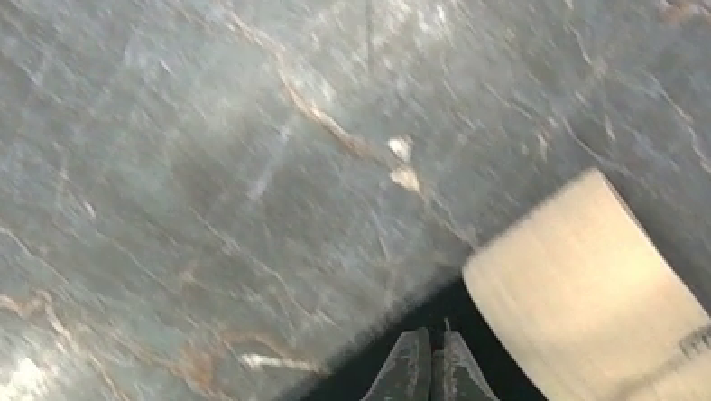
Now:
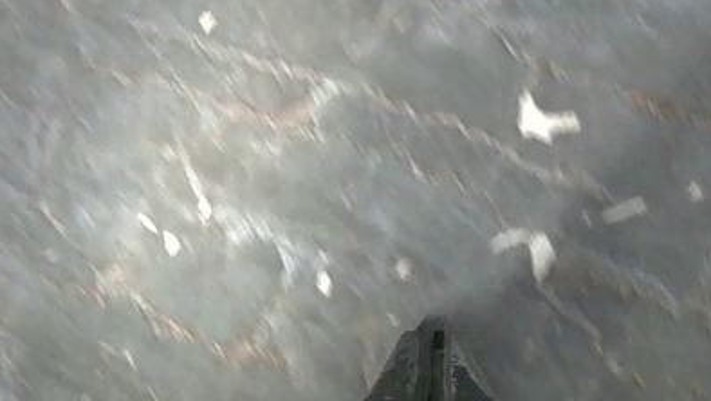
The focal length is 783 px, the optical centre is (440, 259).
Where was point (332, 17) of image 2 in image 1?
out of view
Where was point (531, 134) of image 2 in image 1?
out of view
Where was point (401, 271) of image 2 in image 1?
out of view
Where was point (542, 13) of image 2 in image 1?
out of view
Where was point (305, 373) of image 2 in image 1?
out of view
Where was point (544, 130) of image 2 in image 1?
out of view
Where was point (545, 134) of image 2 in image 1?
out of view
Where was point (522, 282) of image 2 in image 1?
out of view
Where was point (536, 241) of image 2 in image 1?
out of view
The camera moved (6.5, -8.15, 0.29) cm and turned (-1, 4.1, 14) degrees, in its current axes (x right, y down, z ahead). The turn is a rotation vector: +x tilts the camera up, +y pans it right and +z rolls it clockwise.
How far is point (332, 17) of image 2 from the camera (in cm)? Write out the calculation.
In image 1: out of view, so can't triangulate
Depth ≈ 14.1 cm
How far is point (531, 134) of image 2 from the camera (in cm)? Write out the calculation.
In image 1: out of view, so can't triangulate
Depth ≈ 14.3 cm
